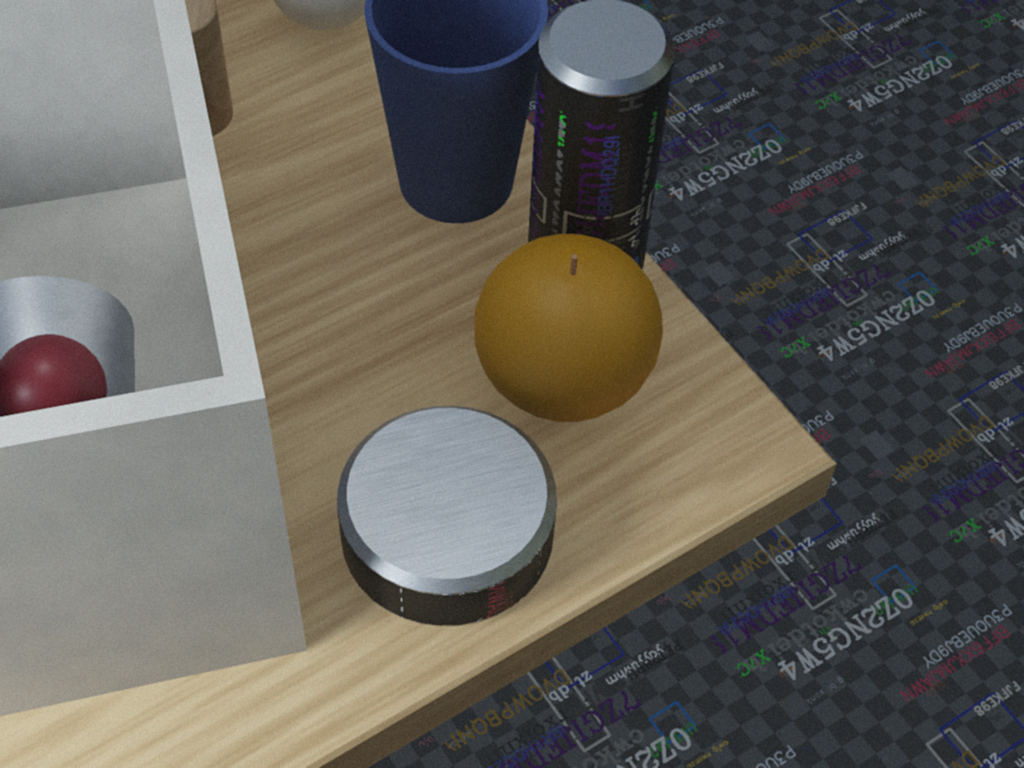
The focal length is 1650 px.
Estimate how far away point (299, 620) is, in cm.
61.1
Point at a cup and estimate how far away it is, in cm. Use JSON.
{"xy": [456, 108], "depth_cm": 68.5}
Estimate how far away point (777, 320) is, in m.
1.686
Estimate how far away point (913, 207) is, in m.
1.780
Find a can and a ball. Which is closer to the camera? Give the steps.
Can: pixel (447, 515), depth ≈ 62.8 cm
Ball: pixel (49, 375), depth ≈ 56.7 cm
Comparison: 56.7 < 62.8
Answer: ball
